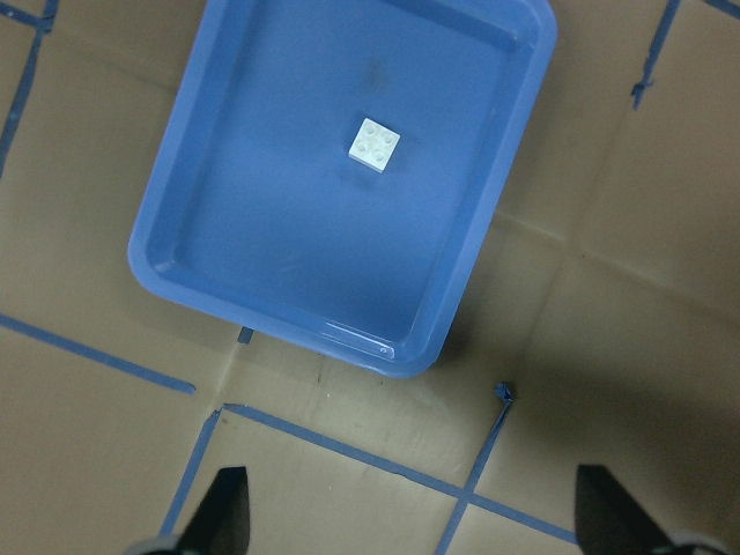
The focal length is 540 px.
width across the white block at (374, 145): 3.0cm.
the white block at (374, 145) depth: 43.1cm.
